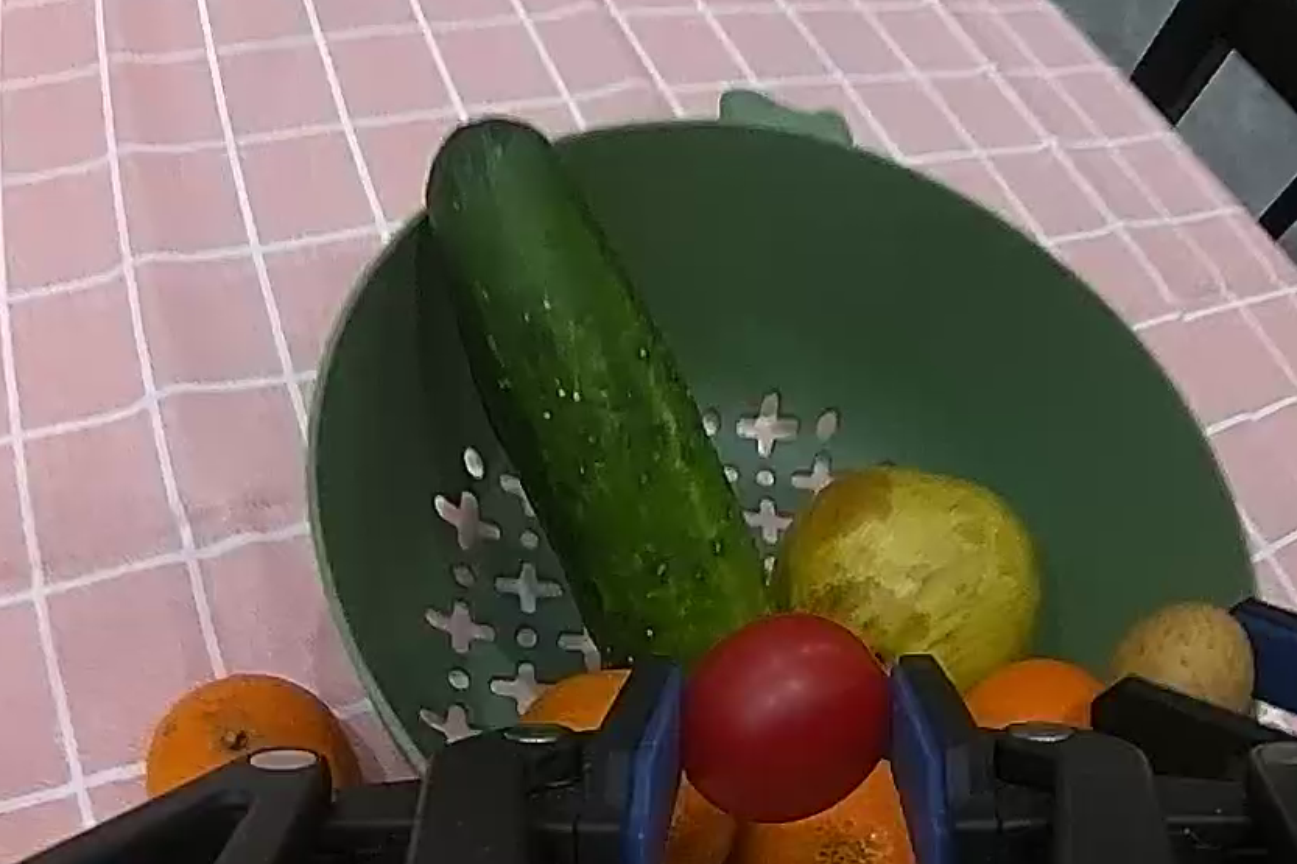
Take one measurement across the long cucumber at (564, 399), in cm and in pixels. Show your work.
Real size ~ 3.6 cm
Opposite edges: (495, 431), (670, 350)
Size in pixels = sqrt((670 - 495)**2 + (431 - 350)**2) = 193 px
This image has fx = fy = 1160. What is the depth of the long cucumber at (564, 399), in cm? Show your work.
Depth = focal length * real size / size in pixels = 1160 * 3.6 / 193 = 21.6 cm
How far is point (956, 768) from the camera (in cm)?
10.8
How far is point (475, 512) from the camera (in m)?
0.27
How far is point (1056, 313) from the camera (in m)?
0.28
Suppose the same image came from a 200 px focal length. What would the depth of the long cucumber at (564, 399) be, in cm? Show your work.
Depth = focal length * real size / size in pixels = 200 * 3.6 / 193 = 3.7 cm
